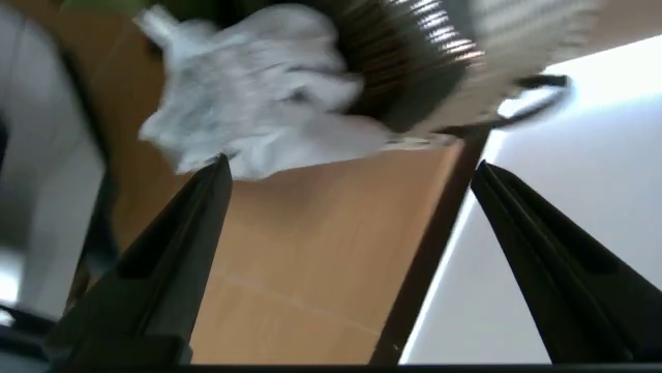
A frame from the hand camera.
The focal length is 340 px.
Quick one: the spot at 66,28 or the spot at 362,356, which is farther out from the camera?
the spot at 362,356
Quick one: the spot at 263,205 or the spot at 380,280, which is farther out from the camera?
the spot at 380,280
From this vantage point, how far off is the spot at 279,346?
about 741 millimetres
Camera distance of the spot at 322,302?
about 771 millimetres
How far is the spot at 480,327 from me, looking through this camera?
about 744 millimetres
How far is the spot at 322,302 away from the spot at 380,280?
about 155 millimetres
